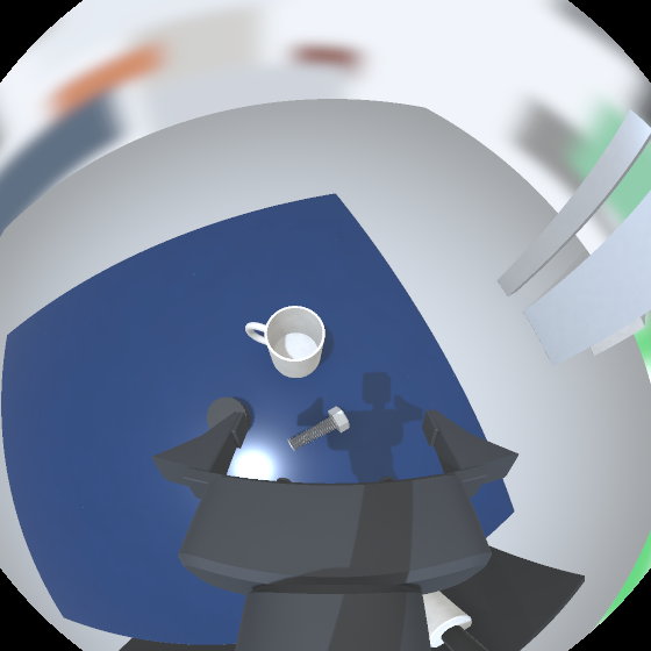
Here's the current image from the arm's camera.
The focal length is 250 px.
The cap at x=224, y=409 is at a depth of 31.1 cm.
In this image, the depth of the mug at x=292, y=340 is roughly 39.1 cm.
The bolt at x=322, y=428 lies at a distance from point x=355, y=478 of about 9.2 cm.
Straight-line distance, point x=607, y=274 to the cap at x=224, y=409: 183.3 cm.
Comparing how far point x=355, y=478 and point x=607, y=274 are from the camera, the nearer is point x=355, y=478.
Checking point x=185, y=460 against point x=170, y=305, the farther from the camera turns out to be point x=170, y=305.
